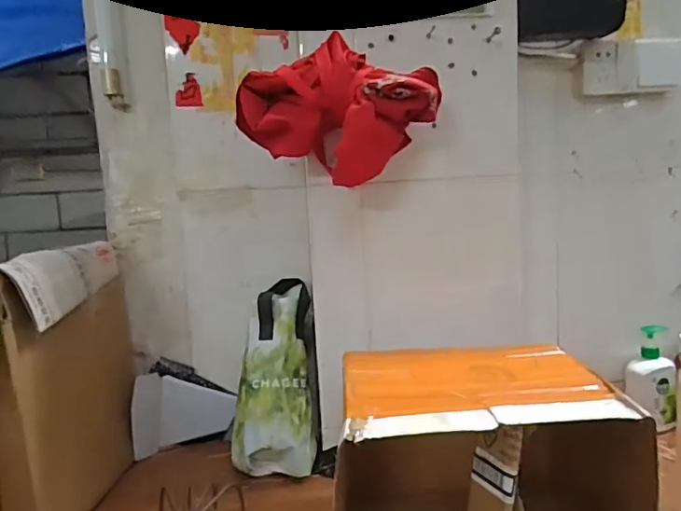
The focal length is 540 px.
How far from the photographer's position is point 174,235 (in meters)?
1.014

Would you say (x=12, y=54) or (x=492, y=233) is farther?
(x=12, y=54)

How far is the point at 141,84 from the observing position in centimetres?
96.0

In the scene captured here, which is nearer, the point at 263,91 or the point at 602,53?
the point at 263,91

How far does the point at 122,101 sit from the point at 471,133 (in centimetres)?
60.9

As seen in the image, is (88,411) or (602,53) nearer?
(88,411)

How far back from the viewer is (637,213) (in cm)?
105.4

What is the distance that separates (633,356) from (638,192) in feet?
1.034

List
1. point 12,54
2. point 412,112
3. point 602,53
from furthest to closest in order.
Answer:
1. point 12,54
2. point 602,53
3. point 412,112

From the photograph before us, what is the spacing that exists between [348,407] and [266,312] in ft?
1.125

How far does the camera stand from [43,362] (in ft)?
2.288

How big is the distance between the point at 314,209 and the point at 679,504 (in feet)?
2.220

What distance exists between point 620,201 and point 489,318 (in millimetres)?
392

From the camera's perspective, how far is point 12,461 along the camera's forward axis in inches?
26.30

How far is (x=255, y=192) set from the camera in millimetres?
1004

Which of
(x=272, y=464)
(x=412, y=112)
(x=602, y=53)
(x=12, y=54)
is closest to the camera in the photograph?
(x=412, y=112)

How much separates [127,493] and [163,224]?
463mm

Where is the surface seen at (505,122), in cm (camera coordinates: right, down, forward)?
(26.7, -21.6, 87.4)

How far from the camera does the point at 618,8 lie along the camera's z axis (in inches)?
32.97

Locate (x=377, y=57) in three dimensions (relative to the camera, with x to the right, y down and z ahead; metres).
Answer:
(0.058, -0.313, 0.850)

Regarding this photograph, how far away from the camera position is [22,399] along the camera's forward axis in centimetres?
66.7

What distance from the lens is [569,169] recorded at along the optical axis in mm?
1022

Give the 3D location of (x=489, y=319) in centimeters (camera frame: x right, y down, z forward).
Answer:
(24.6, 10.6, 89.2)
